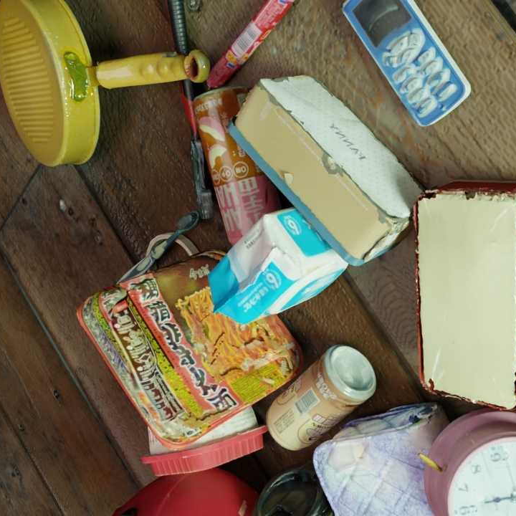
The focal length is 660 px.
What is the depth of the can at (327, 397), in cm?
63.9
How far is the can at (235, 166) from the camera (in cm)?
62.4
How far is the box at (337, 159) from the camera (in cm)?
54.7
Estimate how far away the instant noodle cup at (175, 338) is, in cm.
64.0
